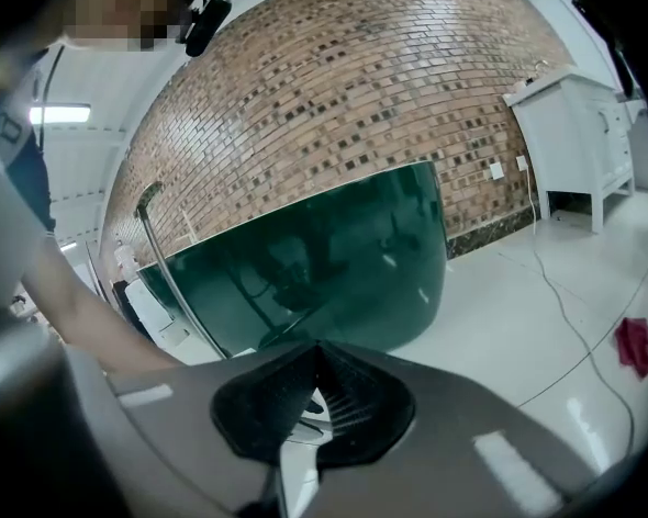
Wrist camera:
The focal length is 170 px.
**Measured from the camera, is the spot at (399, 182) farther than the spot at (445, 318)? (yes/no)**
no

**depth check: the spot at (400, 236) beyond the spot at (457, 170)? (yes/no)**
no

**Compute the depth of the spot at (466, 220) in camera coordinates. I need it in cm. Digits only.**
76.8

**I'd like to know the distance between the spot at (337, 181) and the spot at (445, 318). I need it in cm. Digits only.**
80.6

**Camera distance of the spot at (337, 181) (cm)? Digits only.**
84.9

**How far away does the spot at (413, 139) sit from the point where this was shot (cm)? Digits only.**
70.1

**Give an estimate of the distance between the spot at (457, 170) and the spot at (399, 182). I need it in cm. Digits only.**
74.6

